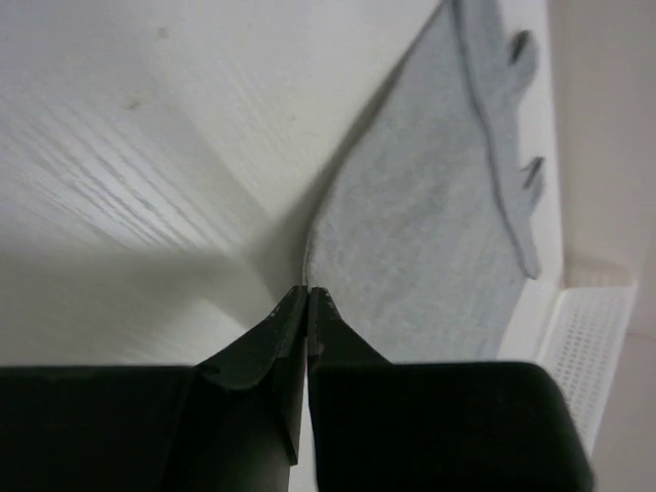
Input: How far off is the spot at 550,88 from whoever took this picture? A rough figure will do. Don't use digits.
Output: forty-three centimetres
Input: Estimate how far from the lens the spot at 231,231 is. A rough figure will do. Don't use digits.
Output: fifteen centimetres
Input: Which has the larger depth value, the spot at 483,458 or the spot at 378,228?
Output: the spot at 378,228
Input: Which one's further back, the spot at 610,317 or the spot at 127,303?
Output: the spot at 610,317
